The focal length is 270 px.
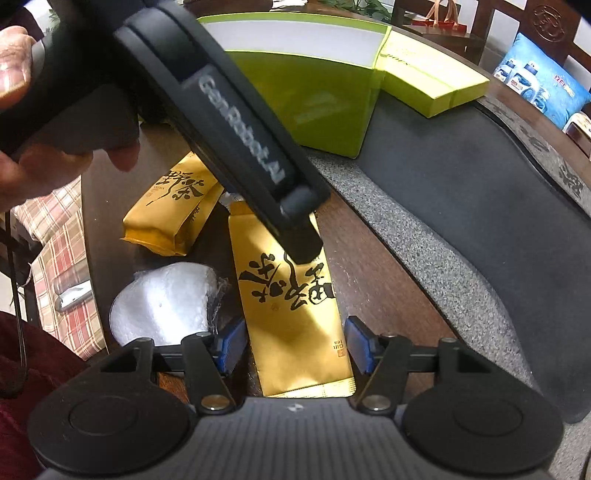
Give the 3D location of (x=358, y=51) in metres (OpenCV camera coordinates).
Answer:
(0.084, -0.269, 0.281)

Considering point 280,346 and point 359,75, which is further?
point 359,75

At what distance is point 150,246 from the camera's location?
177mm

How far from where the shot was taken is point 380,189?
225mm

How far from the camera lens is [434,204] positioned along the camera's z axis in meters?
0.217

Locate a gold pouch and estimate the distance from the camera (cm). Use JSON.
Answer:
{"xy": [295, 317], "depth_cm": 13.7}

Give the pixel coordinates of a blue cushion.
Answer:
[535,81]

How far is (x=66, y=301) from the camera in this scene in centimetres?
45.8

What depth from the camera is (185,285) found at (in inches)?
6.18

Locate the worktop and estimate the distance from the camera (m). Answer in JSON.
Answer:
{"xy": [376, 280], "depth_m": 0.185}

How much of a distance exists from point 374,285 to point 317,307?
0.205 ft

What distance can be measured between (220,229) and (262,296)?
0.086 m

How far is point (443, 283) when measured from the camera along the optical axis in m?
0.182

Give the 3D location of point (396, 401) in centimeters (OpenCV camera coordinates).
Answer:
(2.4, 3.4, 5.5)

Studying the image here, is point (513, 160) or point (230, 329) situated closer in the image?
point (230, 329)

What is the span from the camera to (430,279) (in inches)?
7.25

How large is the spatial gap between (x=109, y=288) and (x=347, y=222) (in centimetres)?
19.9

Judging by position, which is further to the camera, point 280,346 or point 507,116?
point 507,116

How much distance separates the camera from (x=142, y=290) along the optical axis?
0.154 meters

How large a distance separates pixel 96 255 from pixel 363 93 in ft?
0.857
